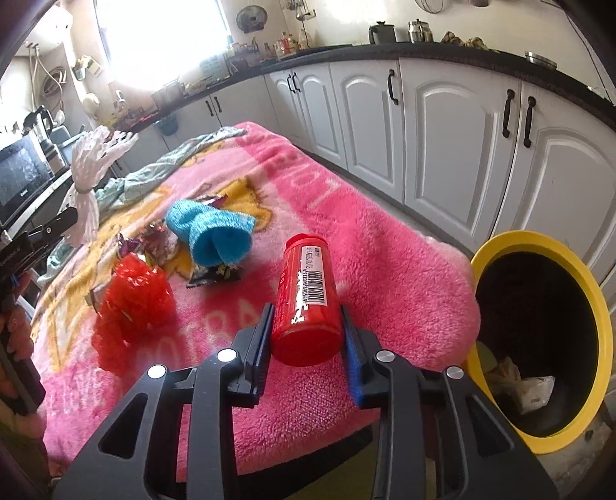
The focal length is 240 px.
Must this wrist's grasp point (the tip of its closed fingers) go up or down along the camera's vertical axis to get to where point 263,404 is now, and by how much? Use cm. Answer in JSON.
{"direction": "down", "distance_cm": 6.2}

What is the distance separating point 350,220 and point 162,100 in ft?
5.71

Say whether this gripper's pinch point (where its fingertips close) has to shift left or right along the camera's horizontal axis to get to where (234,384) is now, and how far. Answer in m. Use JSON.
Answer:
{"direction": "left", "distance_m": 0.025}

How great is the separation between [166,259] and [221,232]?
0.13 metres

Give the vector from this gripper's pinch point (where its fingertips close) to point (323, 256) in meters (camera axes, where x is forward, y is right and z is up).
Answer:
(0.008, 0.009, 0.035)

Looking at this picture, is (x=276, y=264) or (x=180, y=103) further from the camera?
(x=180, y=103)

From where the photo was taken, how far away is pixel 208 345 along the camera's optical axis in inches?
6.61

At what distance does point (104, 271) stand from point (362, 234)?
0.39m

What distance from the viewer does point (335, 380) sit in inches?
5.18

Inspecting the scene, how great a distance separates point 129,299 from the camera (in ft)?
0.51

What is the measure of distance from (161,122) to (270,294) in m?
1.63

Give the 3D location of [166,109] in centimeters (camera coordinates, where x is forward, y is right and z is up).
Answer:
(118.4, -95.7, 98.5)

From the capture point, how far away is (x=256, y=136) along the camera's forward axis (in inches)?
18.77

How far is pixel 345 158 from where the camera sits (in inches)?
45.33

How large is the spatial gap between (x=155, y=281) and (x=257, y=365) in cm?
15.3

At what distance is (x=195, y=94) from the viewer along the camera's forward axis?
1.22 m

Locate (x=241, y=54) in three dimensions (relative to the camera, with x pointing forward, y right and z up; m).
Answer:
(1.473, -0.565, 1.754)

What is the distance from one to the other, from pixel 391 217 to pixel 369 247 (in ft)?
0.16

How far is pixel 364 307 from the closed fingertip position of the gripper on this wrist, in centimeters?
5.1

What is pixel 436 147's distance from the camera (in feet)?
1.99

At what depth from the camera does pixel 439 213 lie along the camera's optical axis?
0.76 meters

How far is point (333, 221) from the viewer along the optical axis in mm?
234

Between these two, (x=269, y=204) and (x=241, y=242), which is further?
(x=269, y=204)

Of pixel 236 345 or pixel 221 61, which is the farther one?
pixel 221 61

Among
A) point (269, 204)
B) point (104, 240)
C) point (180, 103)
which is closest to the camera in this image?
point (269, 204)

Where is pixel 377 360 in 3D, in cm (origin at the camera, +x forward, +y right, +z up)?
(7.5, 2.6, -3.8)

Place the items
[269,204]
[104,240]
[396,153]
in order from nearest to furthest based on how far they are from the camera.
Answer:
[269,204], [104,240], [396,153]
